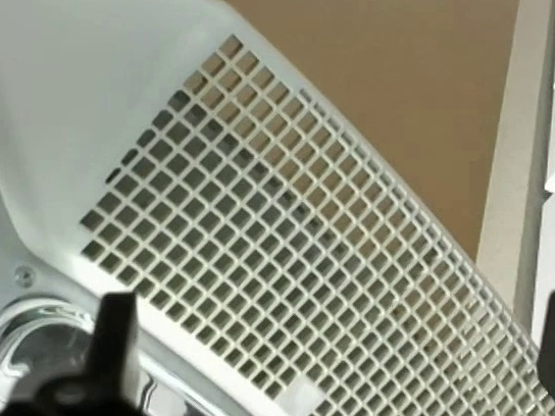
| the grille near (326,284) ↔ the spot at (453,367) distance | 3.7 inches |
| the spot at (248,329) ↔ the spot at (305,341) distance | 1.2 inches |
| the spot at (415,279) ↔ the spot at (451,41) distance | 69.6 inches |
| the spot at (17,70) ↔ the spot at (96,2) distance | 1.5 inches |
